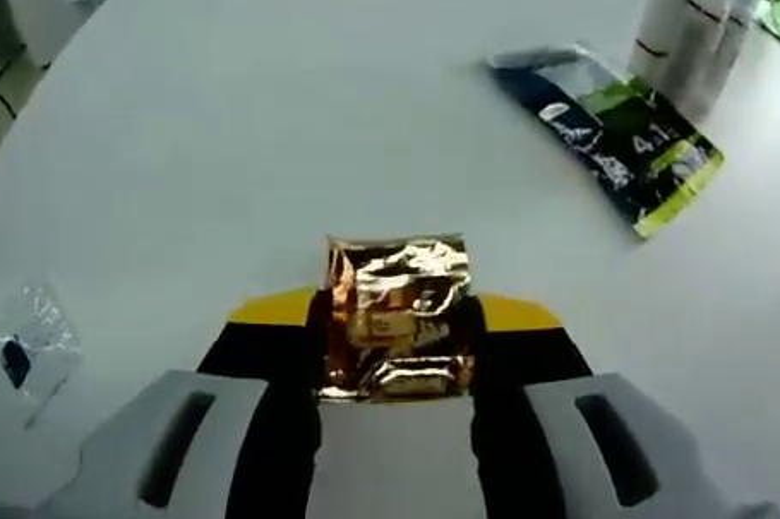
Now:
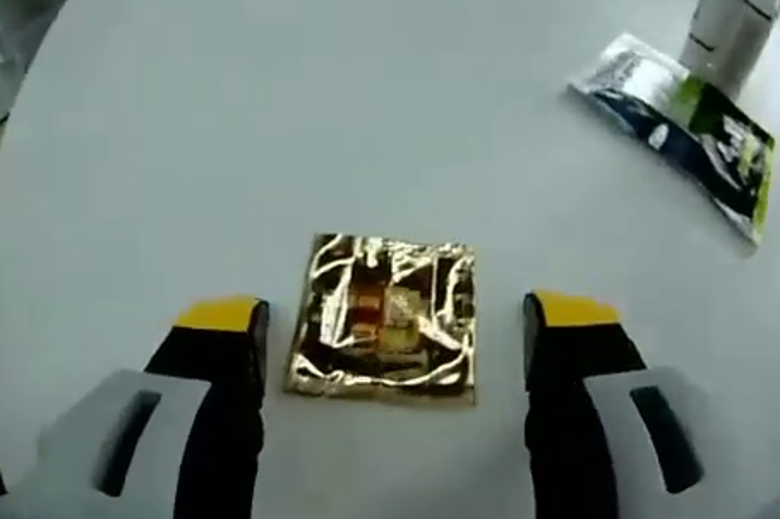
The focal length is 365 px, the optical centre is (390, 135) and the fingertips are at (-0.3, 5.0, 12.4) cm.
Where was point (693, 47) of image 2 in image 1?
[640, 52]
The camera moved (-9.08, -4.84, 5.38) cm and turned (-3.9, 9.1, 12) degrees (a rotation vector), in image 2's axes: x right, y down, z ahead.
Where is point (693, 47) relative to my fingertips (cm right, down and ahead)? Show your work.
Match in image 1: (640, 52)
Lens distortion: too large to triangulate
Estimated depth ≈ 18.9 cm
Right of the camera ≈ 21.8 cm
Down from the camera ≈ -6.4 cm
Offset = (right, down, depth) − fingertips = (21.8, -6.4, 18.9) − (-0.3, 5.0, 12.4) = (22.1, -11.4, 6.5) cm
If I closed now, would that point be between the fingertips? no
